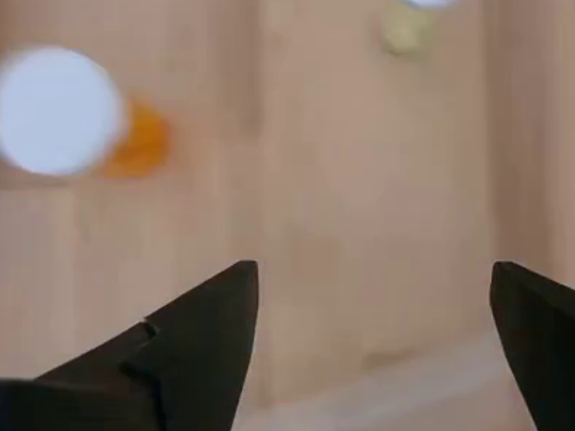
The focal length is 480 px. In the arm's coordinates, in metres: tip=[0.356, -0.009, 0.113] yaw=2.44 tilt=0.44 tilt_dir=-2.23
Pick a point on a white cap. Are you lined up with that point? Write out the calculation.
White cap: at (56, 112)
Where the gripper would land: (364, 256)
Offset right in the image ≈ -0.106 m
Offset up in the image ≈ 0.052 m
Image right, in the arm's axes = (cos(yaw), sin(yaw)) = (cos(2.44), sin(2.44)) = (-0.764, 0.645)
Image up, in the arm's axes = (-sin(yaw), cos(yaw)) = (-0.645, -0.764)
Move = offset right × image right + offset up × image up = -0.106 × (-0.764, 0.645) + 0.052 × (-0.645, -0.764) = (0.047, -0.108) m
New position = tip + move = (0.356, -0.009) + (0.047, -0.108) = (0.403, -0.117) m
Length of the move = √(0.047² + (-0.108)²) = 0.118 m
Lined up (within 0.02 m)? 0.118 ≥ 0.02, so no
